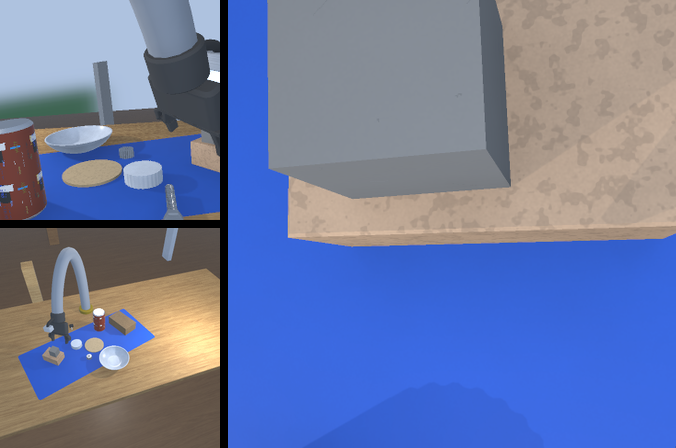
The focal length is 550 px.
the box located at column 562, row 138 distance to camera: 11.6 centimetres.
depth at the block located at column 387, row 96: 8.7 centimetres.
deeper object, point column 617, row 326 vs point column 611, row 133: Point column 617, row 326.
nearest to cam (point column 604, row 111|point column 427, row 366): Point column 604, row 111.
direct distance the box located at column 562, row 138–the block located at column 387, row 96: 4.4 centimetres.
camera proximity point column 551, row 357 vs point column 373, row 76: Point column 373, row 76.
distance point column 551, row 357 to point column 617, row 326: 2.0 centimetres.
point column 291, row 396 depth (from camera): 16.5 centimetres.
